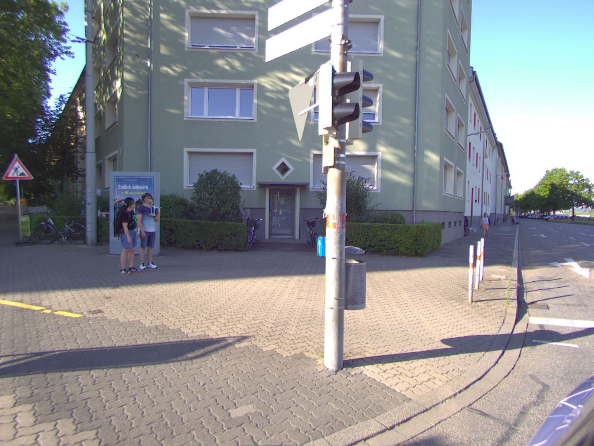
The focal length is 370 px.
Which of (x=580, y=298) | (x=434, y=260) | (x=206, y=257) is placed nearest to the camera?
(x=580, y=298)

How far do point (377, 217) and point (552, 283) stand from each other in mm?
5911

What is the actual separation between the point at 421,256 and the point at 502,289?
5142 mm

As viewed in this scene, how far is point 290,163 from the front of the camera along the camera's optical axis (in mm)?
16179

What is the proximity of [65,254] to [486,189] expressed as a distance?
43225mm

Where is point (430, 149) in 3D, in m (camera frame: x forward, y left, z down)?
(16.66, -5.89, -3.11)

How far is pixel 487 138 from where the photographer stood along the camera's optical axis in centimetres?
4262

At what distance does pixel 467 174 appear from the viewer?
27.0 metres

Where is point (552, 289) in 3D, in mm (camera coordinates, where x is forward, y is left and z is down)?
(8455, -5607, 1409)

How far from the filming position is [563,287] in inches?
338

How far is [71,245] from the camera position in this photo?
11967 mm

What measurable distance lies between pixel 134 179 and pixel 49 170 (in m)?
12.1

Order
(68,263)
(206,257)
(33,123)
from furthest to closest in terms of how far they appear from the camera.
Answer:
(33,123) → (206,257) → (68,263)

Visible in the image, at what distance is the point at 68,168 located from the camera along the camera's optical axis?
21590 mm

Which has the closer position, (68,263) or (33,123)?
(68,263)

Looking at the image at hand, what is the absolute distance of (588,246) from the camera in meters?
18.1

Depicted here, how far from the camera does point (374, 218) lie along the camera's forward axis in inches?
553

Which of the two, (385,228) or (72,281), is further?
(385,228)

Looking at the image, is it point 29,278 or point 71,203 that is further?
point 71,203

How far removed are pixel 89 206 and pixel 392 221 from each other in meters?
11.0

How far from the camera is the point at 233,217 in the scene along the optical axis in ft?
43.0

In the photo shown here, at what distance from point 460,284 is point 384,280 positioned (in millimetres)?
1615

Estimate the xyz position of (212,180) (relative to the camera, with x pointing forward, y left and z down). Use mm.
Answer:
(13493, 3125, -1533)
